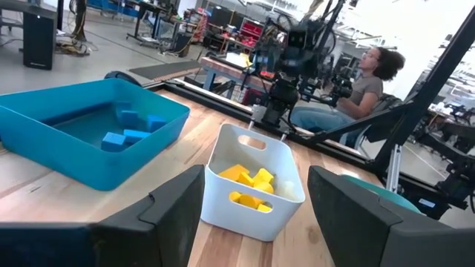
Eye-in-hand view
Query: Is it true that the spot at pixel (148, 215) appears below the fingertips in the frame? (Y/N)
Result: Y.
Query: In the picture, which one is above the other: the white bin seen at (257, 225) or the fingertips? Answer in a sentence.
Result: The fingertips appear above the white bin seen at (257, 225) in the picture.
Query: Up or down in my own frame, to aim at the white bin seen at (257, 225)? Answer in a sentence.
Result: For the jaws to point directly at the white bin, the camera frame direction is down.
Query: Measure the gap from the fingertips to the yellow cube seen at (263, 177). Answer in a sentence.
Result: Distance from the claw tips to the yellow cube seen at (263, 177) is estimated at 339mm.
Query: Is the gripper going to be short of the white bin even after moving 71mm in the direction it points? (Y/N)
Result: Y
